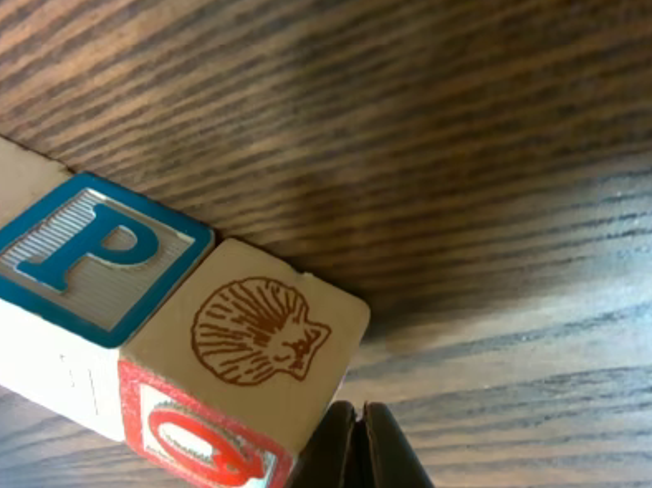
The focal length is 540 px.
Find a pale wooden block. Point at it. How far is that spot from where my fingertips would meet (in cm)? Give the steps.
Where the fingertips would meet: at (353, 431), depth ≈ 9.5 cm
Pale wooden block: at (235, 358), depth ≈ 8.3 cm
Ahead = object depth − fingertip depth = 8.3 − 9.5 = -1.2 cm
Right of the fingertips ≈ -1.8 cm
Down from the fingertips ≈ -1.6 cm
Straight-line distance = √(ahead² + right² + down²) = √((-1.2)² + (-1.8)² + (-1.6)²) = 2.7 cm
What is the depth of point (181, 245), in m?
0.095
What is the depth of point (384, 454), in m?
0.072
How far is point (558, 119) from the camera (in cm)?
6.6
